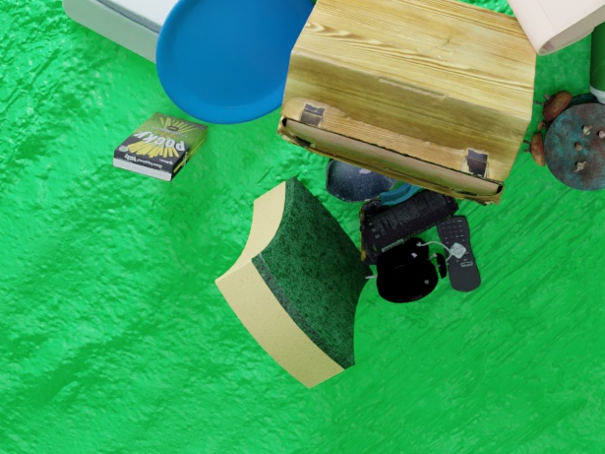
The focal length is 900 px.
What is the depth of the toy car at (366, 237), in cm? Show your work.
Opposite edges: (375, 199), (362, 260)
True span across the line of sight ~ 9.0 cm
Apparent span = sqrt((375 - 362)**2 + (260 - 199)**2) = 62 px
Depth = focal length * true span / apparent span = 900 * 9.0 / 62 = 130.6 cm
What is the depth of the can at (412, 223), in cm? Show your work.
Opposite edges: (362, 251), (454, 198)
True span across the line of sight ~ 14.7 cm
Apparent span = sqrt((454 - 362)**2 + (251 - 198)**2) = 106 px
Depth = focal length * true span / apparent span = 900 * 14.7 / 106 = 124.8 cm
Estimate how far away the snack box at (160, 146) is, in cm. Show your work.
Opposite edges: (113, 164), (207, 128)
True span across the line of sight ~ 13.8 cm
Apparent span = sqrt((207 - 113)**2 + (164 - 128)**2) = 101 px
Depth = focal length * true span / apparent span = 900 * 13.8 / 101 = 123.0 cm
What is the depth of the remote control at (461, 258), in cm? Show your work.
Opposite edges: (450, 217), (468, 291)
True span across the line of sight ~ 11.1 cm
Apparent span = sqrt((468 - 450)**2 + (291 - 217)**2) = 76 px
Depth = focal length * true span / apparent span = 900 * 11.1 / 76 = 131.4 cm
